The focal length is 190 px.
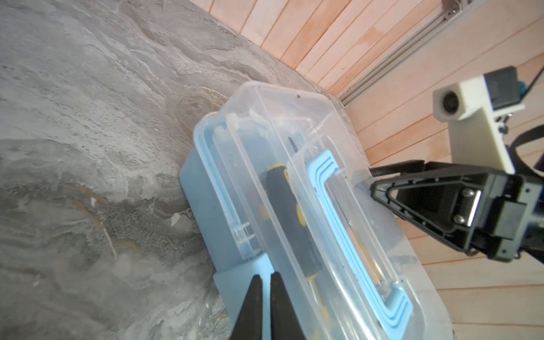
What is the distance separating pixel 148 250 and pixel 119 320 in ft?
0.15

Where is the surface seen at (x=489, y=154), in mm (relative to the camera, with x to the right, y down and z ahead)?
(193, -17, 165)

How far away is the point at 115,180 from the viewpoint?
0.17 meters

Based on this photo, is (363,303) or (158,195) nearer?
(363,303)

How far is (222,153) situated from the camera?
14.2 cm

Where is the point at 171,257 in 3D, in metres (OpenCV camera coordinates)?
(-0.084, 0.068, 0.170)

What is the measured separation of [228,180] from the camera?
14.2 cm

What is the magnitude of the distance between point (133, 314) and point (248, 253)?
0.10 meters

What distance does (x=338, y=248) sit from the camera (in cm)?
11.5

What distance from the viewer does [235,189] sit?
0.14 meters

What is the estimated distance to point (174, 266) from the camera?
16.8 cm

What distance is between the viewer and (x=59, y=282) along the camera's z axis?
0.407ft

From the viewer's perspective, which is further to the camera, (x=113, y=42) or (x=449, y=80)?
(x=449, y=80)

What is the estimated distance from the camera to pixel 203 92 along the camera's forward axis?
0.905 feet

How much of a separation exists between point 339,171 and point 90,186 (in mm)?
203

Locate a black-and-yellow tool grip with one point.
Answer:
[282, 191]

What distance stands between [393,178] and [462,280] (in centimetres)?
60.7

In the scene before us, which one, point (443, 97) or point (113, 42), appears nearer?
point (443, 97)
